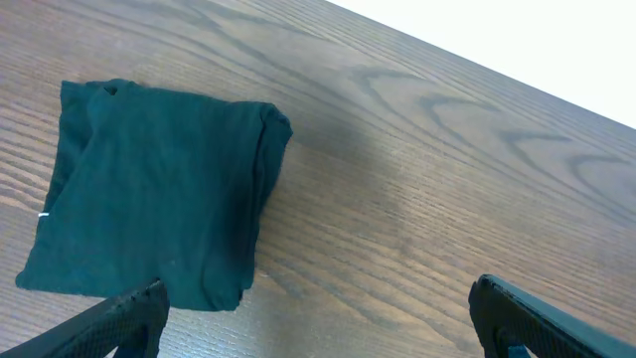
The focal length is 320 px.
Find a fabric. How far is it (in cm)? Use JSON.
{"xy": [169, 160], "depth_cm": 26.8}
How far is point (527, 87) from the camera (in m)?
0.43
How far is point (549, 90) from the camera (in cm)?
43.4
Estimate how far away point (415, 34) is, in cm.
41.7
